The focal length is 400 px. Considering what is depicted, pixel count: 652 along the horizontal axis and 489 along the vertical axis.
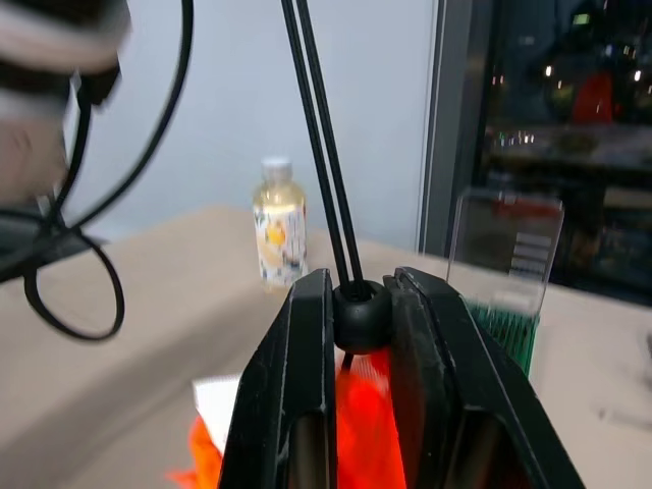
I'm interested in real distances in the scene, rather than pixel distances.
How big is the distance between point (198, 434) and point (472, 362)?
273mm

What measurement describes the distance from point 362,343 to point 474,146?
0.74 meters

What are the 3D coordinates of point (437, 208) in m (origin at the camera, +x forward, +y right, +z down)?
(0.724, 0.209, -0.065)

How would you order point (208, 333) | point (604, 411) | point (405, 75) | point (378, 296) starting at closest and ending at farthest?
point (378, 296), point (604, 411), point (208, 333), point (405, 75)

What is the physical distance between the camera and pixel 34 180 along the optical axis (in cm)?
17.8

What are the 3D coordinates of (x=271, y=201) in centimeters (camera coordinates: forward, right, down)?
(48.5, -6.0, -5.2)

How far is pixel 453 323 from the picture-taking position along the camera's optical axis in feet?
0.23

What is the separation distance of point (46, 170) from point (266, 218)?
12.35 inches

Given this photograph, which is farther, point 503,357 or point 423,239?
point 423,239

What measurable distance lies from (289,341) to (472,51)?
0.73m

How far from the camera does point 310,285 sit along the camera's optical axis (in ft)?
0.29

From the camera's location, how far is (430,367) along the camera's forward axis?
0.06m

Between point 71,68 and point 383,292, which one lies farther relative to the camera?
point 71,68

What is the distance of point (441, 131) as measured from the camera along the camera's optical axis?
687 mm

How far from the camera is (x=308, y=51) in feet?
0.28

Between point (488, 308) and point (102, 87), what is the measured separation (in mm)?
408

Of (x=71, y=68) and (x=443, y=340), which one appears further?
(x=71, y=68)

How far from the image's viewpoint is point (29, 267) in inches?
7.52

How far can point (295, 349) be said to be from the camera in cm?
6.6

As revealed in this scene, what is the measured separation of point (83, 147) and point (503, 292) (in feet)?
1.31

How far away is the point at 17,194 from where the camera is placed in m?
0.18

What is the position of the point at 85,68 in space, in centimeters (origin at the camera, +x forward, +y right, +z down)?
(15.0, -8.9, -6.6)

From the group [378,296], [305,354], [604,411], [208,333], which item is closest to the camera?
[305,354]
